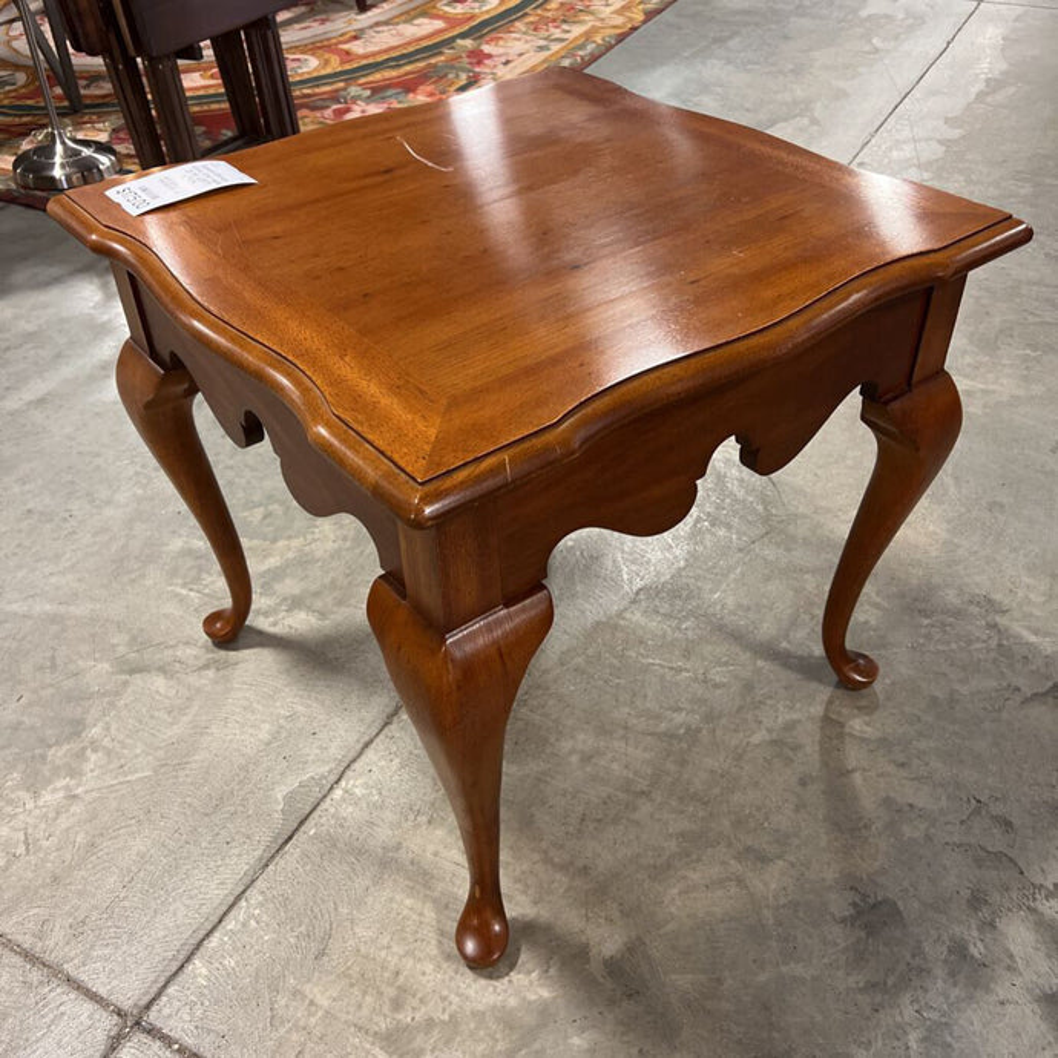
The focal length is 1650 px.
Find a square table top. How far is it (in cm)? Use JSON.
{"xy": [520, 253], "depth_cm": 136.4}
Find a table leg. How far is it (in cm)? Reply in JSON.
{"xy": [463, 727], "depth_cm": 125.3}
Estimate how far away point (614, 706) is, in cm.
171.7
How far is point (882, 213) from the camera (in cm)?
140.1
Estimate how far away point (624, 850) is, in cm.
156.9
